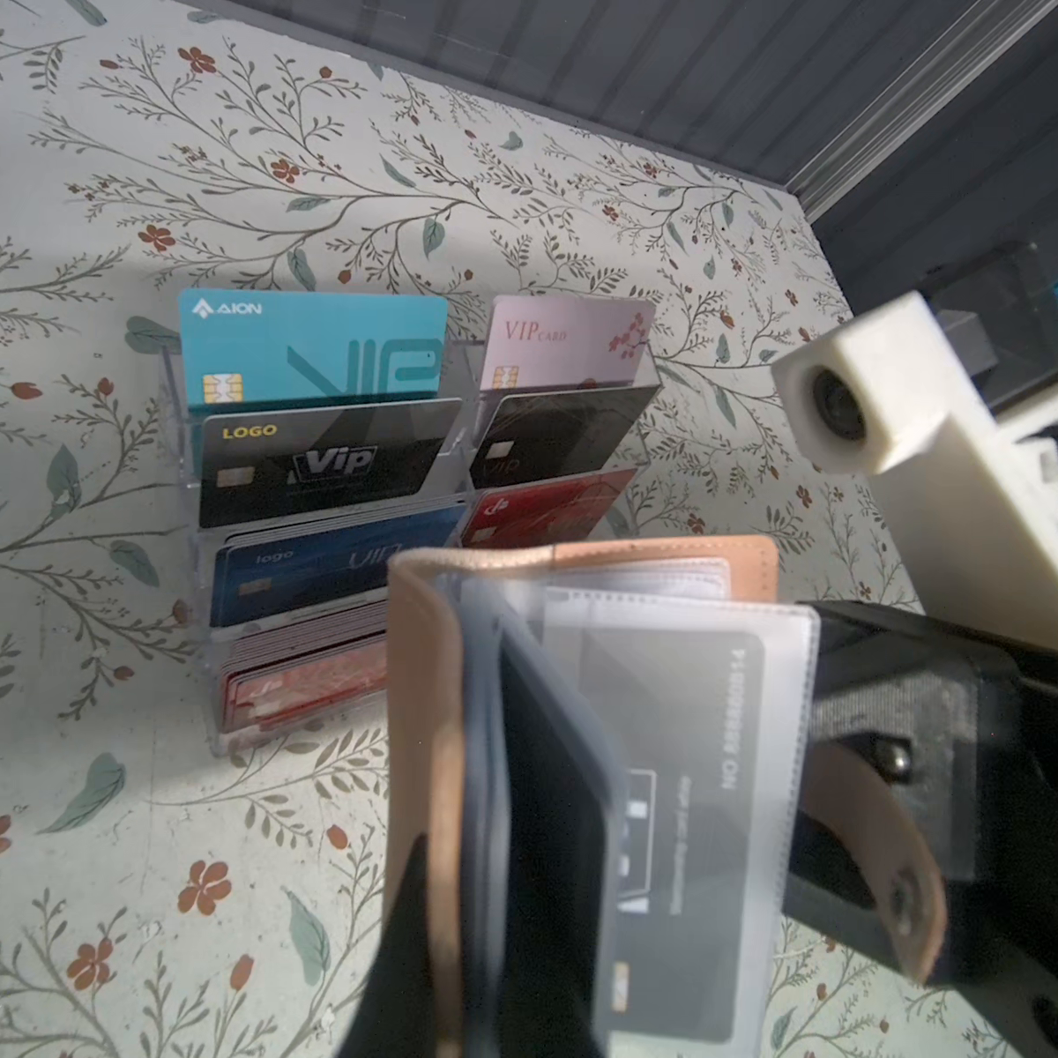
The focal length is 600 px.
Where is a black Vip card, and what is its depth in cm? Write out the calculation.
Location: (300, 460)
Edge pixels: (201, 472), (437, 453)
Span in pixels = √((437 − 201)² + (472 − 453)²) = 237 px
Real span ≈ 8.4 cm
Distance from the camera = focal length × real span / span in pixels = 600 × 8.4 / 237 = 21.3 cm
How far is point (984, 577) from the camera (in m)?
0.14
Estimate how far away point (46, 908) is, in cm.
19.0
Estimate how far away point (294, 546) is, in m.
0.19
